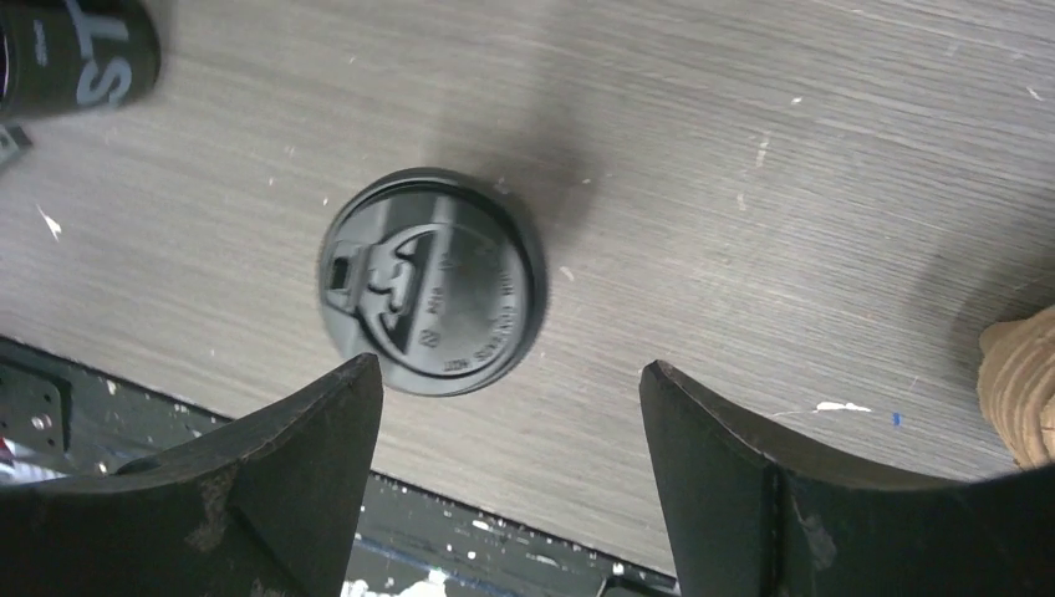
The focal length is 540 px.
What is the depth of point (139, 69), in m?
0.280
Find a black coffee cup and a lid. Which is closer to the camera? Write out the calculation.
Black coffee cup: pixel (79, 50), depth ≈ 24.1 cm
Lid: pixel (433, 282), depth ≈ 19.8 cm
Comparison: 19.8 < 24.1
Closer: lid
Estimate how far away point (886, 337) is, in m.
0.278
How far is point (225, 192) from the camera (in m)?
0.317
